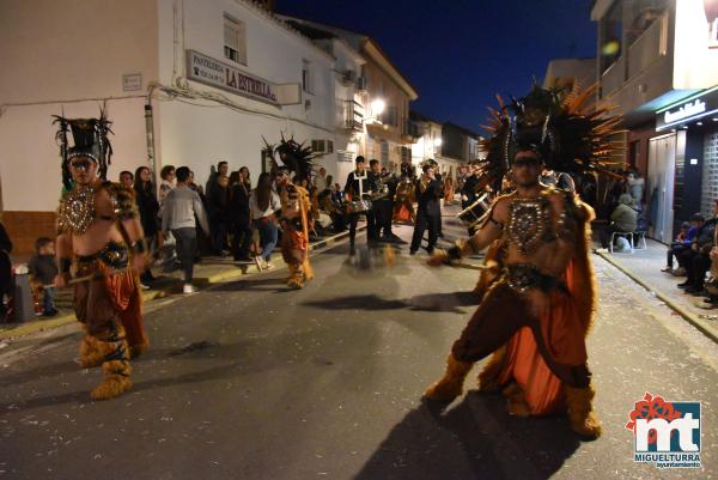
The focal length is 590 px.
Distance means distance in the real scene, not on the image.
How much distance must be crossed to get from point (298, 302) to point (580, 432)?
4.63 metres

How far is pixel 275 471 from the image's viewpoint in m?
3.33

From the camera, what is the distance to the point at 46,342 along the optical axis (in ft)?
20.4

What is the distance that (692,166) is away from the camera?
12391 mm

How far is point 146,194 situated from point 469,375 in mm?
6773

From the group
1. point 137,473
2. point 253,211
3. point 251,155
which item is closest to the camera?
point 137,473

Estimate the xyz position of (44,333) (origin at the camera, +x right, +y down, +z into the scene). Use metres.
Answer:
(-3.56, 1.06, 6.66)

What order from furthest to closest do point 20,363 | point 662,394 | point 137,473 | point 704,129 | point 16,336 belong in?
point 704,129, point 16,336, point 20,363, point 662,394, point 137,473

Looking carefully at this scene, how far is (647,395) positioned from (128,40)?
35.6 ft

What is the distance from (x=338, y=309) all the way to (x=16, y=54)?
377 inches

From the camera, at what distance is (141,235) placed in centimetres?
487

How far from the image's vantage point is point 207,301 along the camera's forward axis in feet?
26.5

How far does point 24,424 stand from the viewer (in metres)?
4.05

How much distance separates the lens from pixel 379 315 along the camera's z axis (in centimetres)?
692

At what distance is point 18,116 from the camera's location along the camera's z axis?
1220 cm

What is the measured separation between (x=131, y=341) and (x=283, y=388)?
1.68 meters

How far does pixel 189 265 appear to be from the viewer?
28.7 feet

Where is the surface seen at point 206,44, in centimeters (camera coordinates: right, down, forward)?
(-338, -433, 1305)

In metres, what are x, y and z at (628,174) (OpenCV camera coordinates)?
(5.98, -1.46, 13.04)

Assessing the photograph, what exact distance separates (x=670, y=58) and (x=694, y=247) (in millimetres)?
4262

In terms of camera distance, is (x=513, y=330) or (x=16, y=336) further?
(x=16, y=336)

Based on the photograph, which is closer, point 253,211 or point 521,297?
point 521,297

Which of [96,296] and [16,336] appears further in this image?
[16,336]
